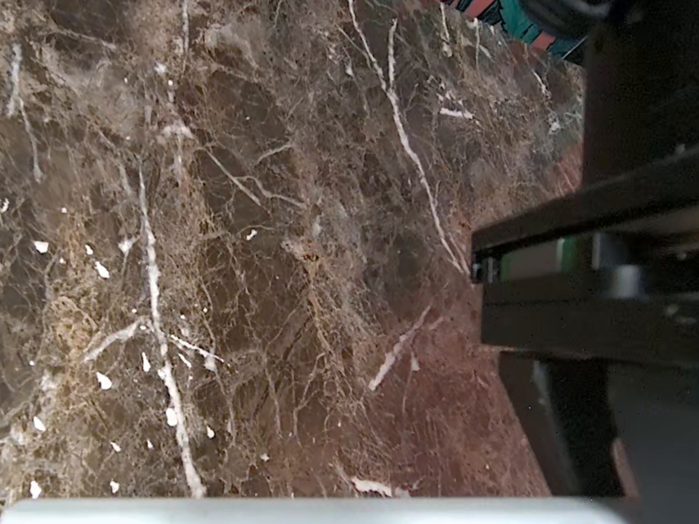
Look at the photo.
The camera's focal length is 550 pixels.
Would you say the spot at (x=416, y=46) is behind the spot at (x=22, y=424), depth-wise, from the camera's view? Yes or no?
Yes

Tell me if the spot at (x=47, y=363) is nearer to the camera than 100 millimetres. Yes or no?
No

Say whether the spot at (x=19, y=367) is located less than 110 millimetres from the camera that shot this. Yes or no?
No

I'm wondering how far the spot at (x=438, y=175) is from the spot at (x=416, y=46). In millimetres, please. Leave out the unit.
131

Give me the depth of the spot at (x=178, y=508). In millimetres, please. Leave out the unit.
96

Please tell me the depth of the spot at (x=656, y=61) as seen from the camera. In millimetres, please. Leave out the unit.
109

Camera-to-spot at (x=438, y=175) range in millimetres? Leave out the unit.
468

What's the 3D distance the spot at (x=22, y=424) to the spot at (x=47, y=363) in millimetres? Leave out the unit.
29

